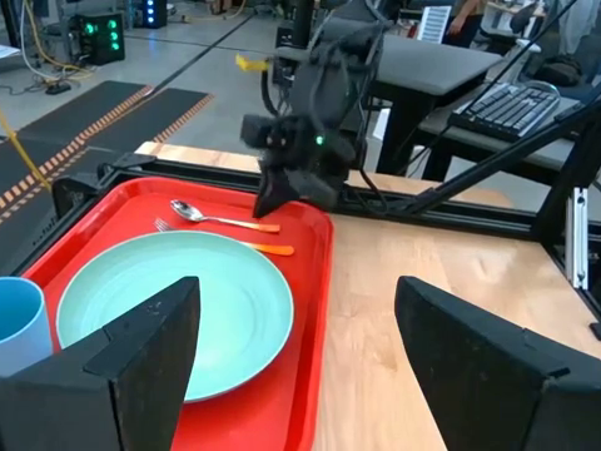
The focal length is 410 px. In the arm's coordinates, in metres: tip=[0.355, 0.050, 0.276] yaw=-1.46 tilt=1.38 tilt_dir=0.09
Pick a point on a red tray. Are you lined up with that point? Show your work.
Red tray: pixel (257, 417)
Where the gripper would land, going straight down: below the image
Offset right in the image ≈ 0.004 m
Offset up in the image ≈ 0.146 m
Image right, in the arm's axes = (cos(yaw), sin(yaw)) = (cos(-1.46), sin(-1.46)) = (0.111, -0.994)
Image up, in the arm's axes = (-sin(yaw), cos(yaw)) = (0.994, 0.111)
Move = offset right × image right + offset up × image up = 0.004 × (0.111, -0.994) + 0.146 × (0.994, 0.111) = (0.146, 0.012) m
New position = tip + move = (0.355, 0.050) + (0.146, 0.012) = (0.501, 0.062) m
Length of the move = √(0.146² + 0.012²) = 0.146 m
Lined up (within 0.02 m)? 0.146 ≥ 0.02, so no
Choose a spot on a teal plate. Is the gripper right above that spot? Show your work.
Teal plate: pixel (247, 296)
Where the gripper would land, going straight down: below the image
Offset right in the image ≈ -0.010 m
Offset up in the image ≈ 0.296 m
Image right, in the arm's axes = (cos(yaw), sin(yaw)) = (cos(-1.46), sin(-1.46)) = (0.111, -0.994)
Image up, in the arm's axes = (-sin(yaw), cos(yaw)) = (0.994, 0.111)
Move = offset right × image right + offset up × image up = -0.010 × (0.111, -0.994) + 0.296 × (0.994, 0.111) = (0.293, 0.043) m
New position = tip + move = (0.355, 0.050) + (0.293, 0.043) = (0.648, 0.093) m
Length of the move = √(0.293² + 0.043²) = 0.296 m
Lined up (within 0.02 m)? 0.296 ≥ 0.02, so no
